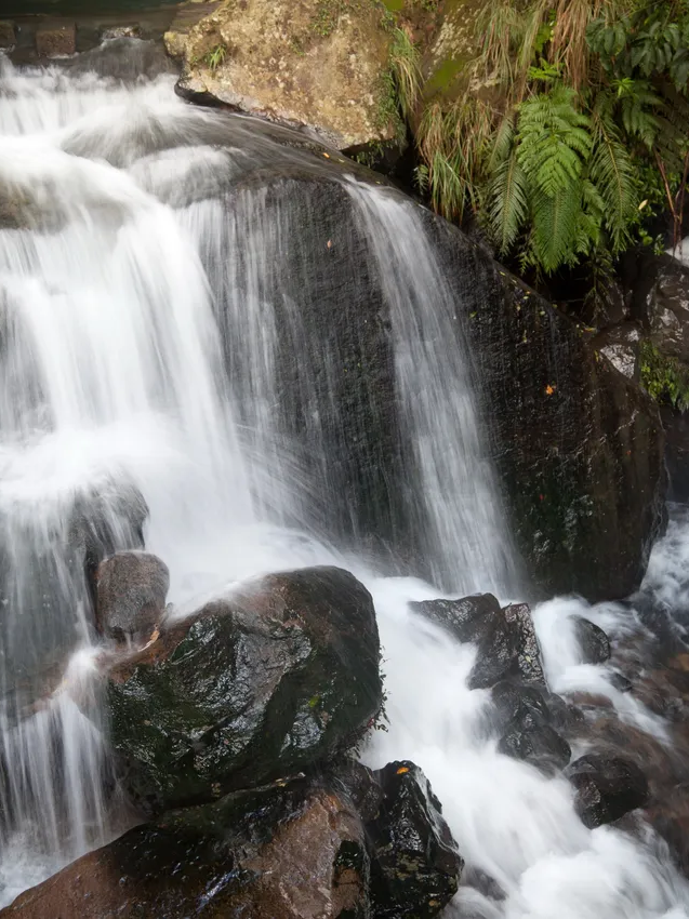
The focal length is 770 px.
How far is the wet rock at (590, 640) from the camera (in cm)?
514.8
